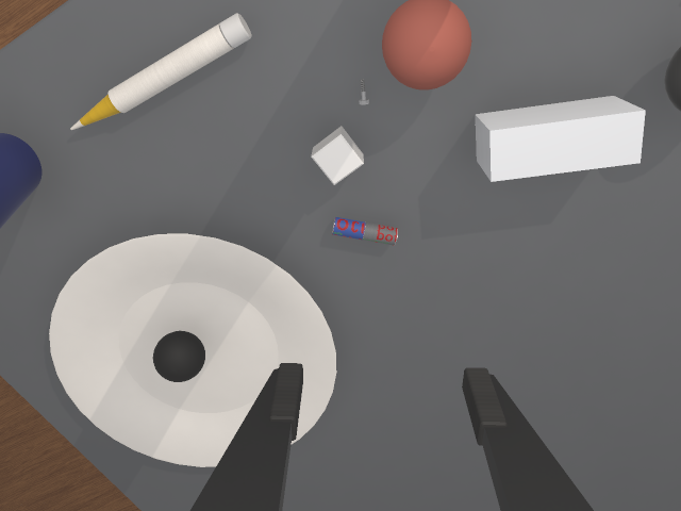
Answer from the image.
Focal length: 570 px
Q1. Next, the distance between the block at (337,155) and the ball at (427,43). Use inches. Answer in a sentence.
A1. It comes to 4 in.

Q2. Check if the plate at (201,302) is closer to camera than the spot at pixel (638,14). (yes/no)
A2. No

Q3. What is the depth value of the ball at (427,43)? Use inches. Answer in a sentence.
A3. It's roughly 13 in from the lens.

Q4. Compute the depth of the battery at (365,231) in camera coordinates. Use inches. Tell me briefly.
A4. Approximately 17 in.

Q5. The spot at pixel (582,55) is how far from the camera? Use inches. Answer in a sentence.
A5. It's 15 in away.

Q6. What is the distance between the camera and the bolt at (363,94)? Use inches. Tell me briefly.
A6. 16 in.

